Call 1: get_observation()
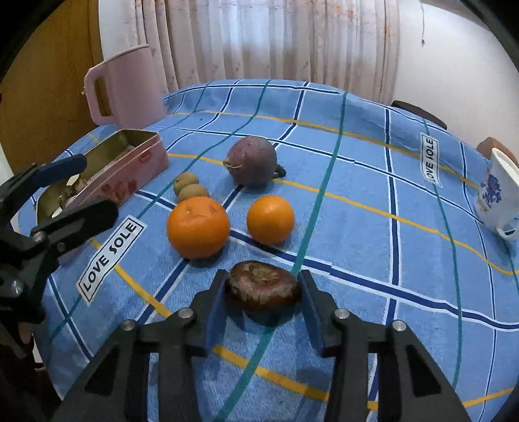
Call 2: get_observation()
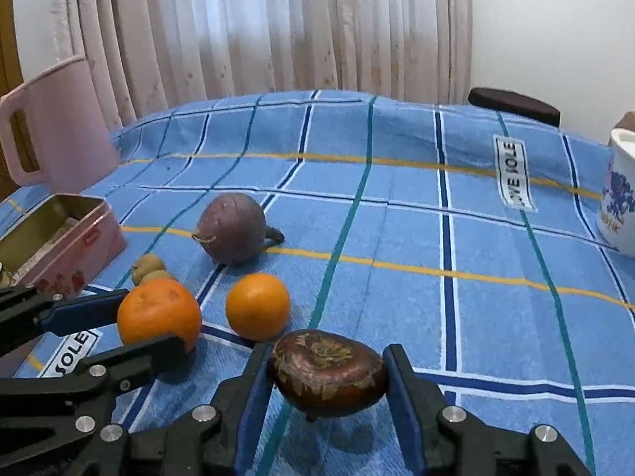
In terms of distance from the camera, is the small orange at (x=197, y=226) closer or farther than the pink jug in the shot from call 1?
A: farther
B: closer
B
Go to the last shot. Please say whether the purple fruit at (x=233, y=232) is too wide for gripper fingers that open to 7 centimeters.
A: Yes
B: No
B
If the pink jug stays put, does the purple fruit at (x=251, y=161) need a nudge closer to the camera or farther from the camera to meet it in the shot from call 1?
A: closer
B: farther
B
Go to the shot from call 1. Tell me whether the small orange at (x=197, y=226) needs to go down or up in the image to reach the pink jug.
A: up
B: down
A
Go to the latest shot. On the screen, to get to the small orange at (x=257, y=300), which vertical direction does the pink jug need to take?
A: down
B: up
A
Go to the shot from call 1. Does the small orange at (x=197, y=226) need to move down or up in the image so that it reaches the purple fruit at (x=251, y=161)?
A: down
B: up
B
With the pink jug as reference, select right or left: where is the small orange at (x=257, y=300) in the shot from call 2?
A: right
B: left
A
